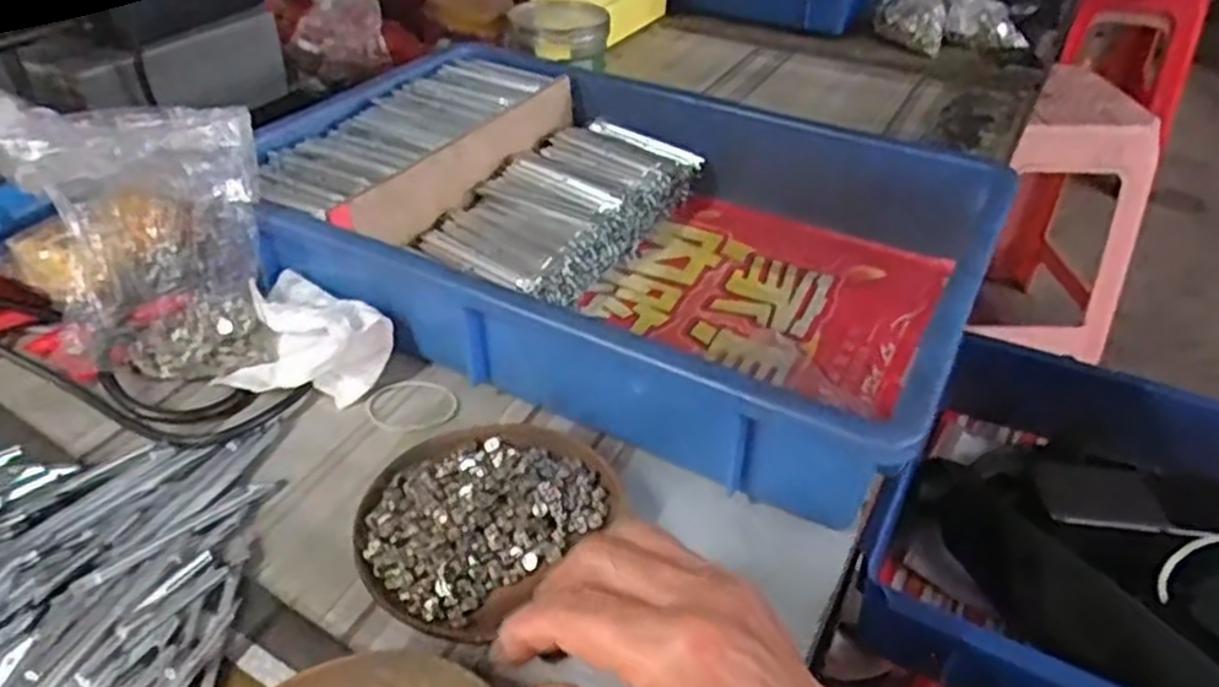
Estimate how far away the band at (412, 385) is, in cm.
44.6
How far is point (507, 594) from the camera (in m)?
0.357
